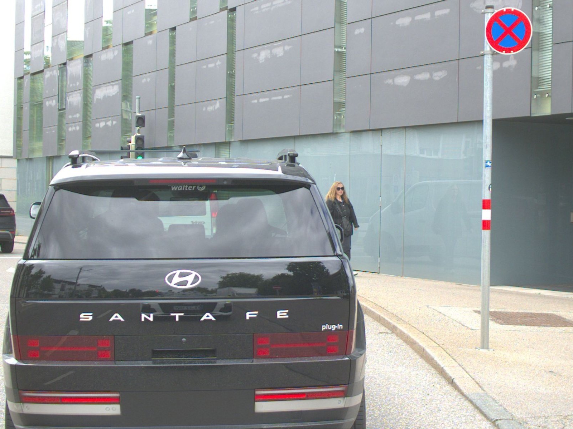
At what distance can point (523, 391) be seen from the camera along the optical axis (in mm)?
9213

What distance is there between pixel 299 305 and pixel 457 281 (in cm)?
1612

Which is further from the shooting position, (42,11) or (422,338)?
(42,11)

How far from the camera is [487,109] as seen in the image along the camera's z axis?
20.4 m

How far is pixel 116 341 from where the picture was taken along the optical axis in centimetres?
566

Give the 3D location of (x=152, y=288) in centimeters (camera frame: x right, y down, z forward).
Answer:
(-62, 34, 562)

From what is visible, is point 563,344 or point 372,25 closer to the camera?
point 563,344

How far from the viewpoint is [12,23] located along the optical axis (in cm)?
5510

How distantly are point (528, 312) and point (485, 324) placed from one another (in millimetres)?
1951

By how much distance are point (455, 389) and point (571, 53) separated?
10163mm

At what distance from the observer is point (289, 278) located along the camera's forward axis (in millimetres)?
5745

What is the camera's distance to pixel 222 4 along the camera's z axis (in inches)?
1212

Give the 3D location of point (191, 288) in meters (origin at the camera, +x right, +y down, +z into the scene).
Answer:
(-0.43, 0.34, 5.61)

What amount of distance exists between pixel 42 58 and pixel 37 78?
3.37ft

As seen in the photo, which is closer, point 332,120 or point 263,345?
point 263,345

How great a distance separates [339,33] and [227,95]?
5957mm

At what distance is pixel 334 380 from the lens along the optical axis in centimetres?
574

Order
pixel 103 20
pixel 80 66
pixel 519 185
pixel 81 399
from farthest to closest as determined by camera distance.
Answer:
pixel 80 66
pixel 103 20
pixel 519 185
pixel 81 399

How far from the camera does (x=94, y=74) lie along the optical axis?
40.7m

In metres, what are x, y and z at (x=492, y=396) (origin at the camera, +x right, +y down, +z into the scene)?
(1.52, 1.33, 9.05)

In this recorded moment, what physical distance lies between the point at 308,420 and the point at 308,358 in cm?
29

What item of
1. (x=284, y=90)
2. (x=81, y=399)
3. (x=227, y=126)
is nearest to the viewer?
(x=81, y=399)

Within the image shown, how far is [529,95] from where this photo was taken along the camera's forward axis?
19.4m
